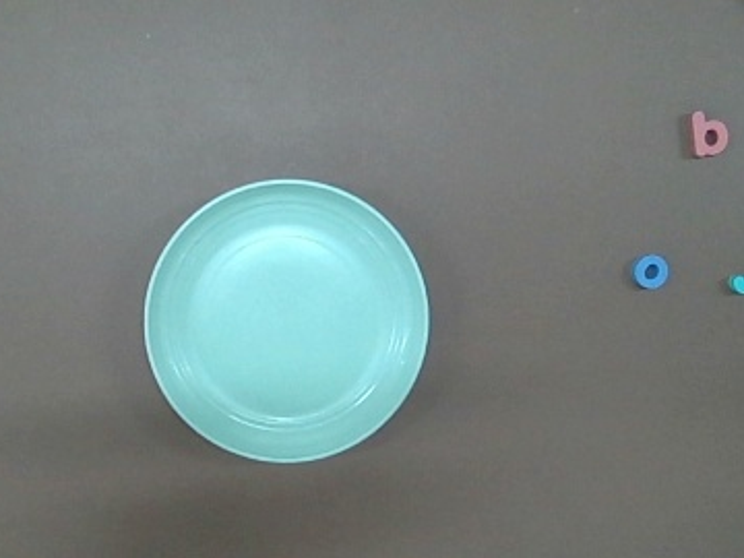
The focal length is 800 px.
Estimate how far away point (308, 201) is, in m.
0.557
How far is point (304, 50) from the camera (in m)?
0.556
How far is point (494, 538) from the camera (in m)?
0.611
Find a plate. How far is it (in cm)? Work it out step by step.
Position in the image: (284, 302)
Edge pixels: (145, 321), (426, 321)
Size in pixels = 426 - 145 = 281 px
Physical size ≈ 19.6 cm
Depth = focal length × physical size / size in pixels = 800 × 19.6 / 281 = 55.8 cm
